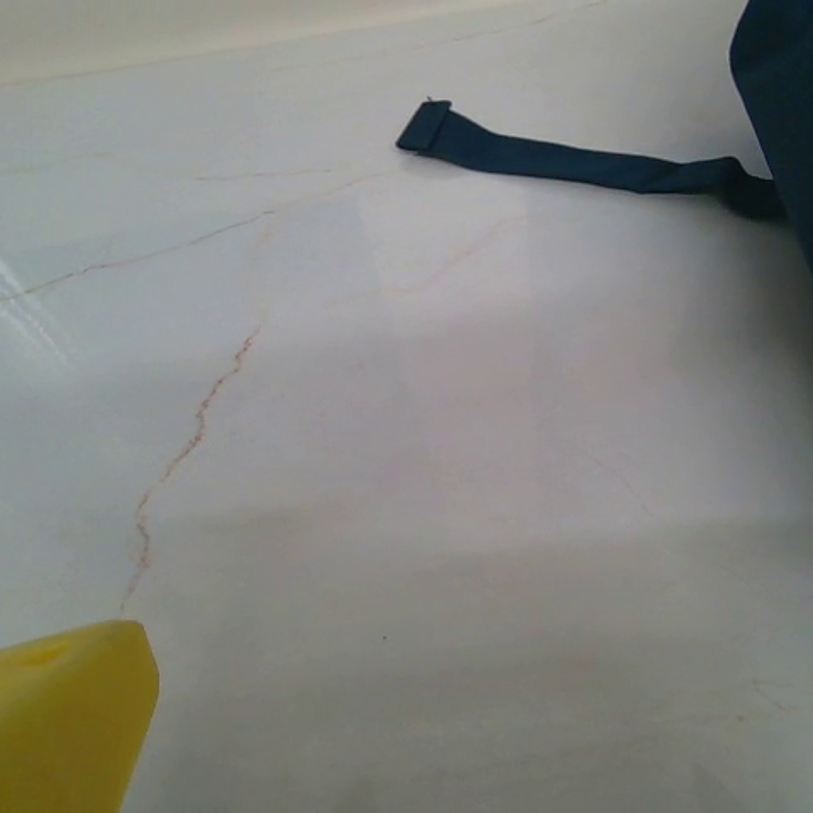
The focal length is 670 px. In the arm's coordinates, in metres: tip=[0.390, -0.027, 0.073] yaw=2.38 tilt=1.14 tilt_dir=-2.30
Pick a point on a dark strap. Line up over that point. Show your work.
Dark strap: pixel (437, 134)
Where the gripper would land: (509, 748)
Gap right in the picture ≈ -0.021 m
Gap up in the picture ≈ 0.229 m
Picture right, in the arm's axes = (cos(yaw), sin(yaw)) = (cos(2.38), sin(2.38)) = (-0.724, 0.690)
Picture up, in the arm's axes = (-sin(yaw), cos(yaw)) = (-0.690, -0.724)
Move = gap right × picture right + gap up × picture up = -0.021 × (-0.724, 0.690) + 0.229 × (-0.690, -0.724) = (-0.143, -0.180) m
New position = tip + move = (0.390, -0.027) + (-0.143, -0.180) = (0.247, -0.207) m
Length of the move = √((-0.143)² + (-0.180)²) = 0.230 m
Already lined up (within 0.02 m)? 0.230 ≥ 0.02, so no
